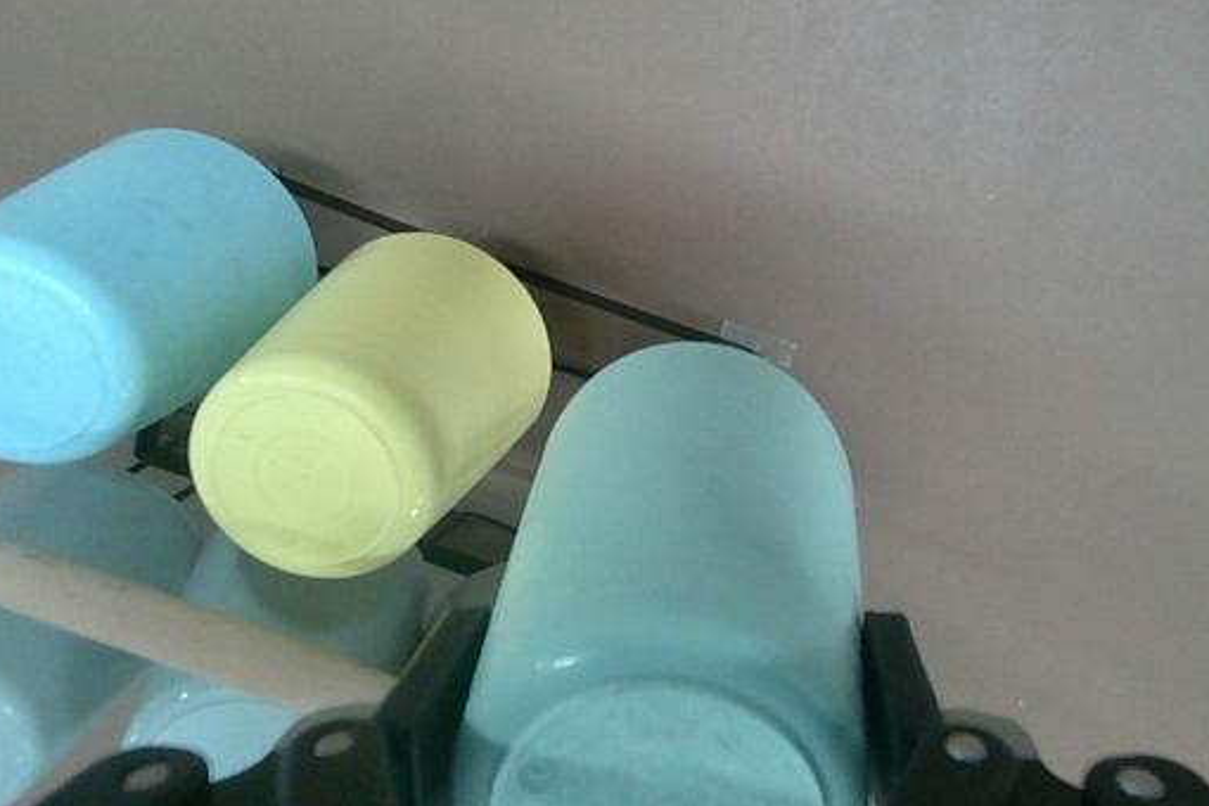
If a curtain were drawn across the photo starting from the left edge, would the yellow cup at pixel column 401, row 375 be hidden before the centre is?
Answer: yes
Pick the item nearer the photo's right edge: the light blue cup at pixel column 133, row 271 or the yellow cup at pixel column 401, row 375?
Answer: the yellow cup
